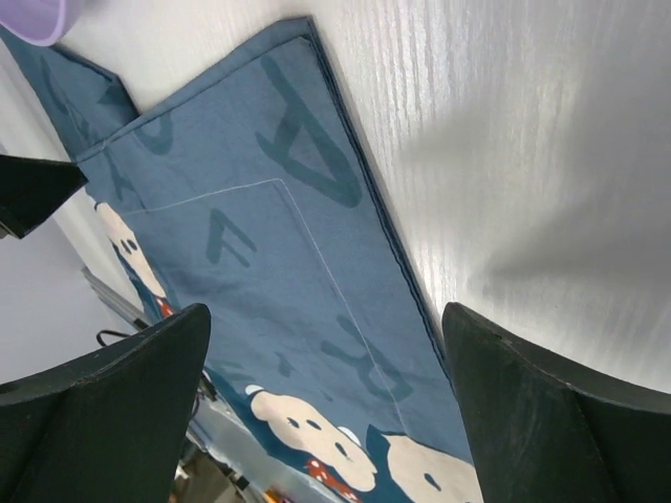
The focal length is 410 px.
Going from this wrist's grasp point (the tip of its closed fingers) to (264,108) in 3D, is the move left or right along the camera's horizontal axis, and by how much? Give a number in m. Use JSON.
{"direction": "left", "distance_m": 0.025}

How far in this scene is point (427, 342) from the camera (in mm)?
183

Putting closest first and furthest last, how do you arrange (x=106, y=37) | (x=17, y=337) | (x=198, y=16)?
1. (x=198, y=16)
2. (x=106, y=37)
3. (x=17, y=337)

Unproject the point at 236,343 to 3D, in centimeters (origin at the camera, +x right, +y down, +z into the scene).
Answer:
(-8.3, 7.4, 34.2)

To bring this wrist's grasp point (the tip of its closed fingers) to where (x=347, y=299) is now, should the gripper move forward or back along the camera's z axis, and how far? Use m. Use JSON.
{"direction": "forward", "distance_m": 0.057}

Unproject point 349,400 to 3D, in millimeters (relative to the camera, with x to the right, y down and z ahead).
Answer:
(10, 100, 281)

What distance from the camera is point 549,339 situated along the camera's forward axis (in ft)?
0.451

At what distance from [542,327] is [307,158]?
106 mm

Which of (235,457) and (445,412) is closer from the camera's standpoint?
(445,412)

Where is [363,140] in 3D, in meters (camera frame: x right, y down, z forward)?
(0.010, -0.039, 0.141)

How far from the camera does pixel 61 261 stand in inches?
29.76

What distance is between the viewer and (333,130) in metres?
0.147

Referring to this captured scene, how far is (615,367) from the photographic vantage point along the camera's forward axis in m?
0.127

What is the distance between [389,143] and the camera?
13.5cm

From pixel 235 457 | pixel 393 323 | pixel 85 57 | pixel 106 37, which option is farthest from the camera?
pixel 235 457

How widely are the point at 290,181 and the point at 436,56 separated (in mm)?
88

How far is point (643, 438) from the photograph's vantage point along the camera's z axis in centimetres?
5.5

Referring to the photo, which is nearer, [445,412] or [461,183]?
[461,183]

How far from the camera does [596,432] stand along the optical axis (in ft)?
0.211

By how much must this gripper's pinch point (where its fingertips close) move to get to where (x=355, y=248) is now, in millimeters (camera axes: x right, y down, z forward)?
(13, -23, 29)

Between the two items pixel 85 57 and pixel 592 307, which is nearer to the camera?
pixel 592 307

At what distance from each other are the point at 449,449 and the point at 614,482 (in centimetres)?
18.2

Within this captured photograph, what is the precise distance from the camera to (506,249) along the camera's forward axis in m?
0.129

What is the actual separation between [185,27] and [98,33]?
0.086 meters

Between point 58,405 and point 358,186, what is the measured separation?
4.54 inches

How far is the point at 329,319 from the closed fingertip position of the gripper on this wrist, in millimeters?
82

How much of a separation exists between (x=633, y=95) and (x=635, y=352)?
0.246 feet
